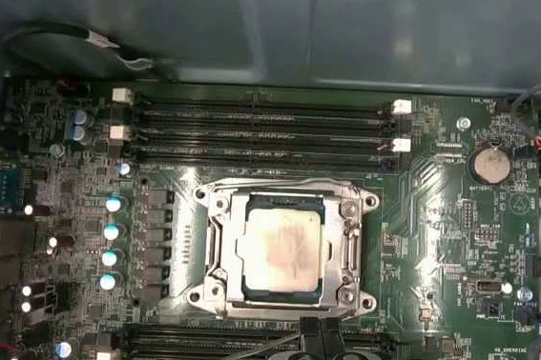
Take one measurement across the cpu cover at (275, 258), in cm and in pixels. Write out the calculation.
Actual span ≈ 7.5 cm
Opposite edges: (274, 320), (278, 180)
Span in the image = sqrt((278 - 274)^2 + (320 - 180)^2) = 140 px
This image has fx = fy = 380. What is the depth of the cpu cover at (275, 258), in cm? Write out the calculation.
Distance = focal length * actual span / span in the image = 380 * 7.5 / 140 = 20.4 cm
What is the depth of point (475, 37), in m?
0.153
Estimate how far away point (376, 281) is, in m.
0.207
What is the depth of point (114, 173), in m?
0.206
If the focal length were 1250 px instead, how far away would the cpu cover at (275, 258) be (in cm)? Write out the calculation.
Distance = focal length * actual span / span in the image = 1250 * 7.5 / 140 = 67.0 cm
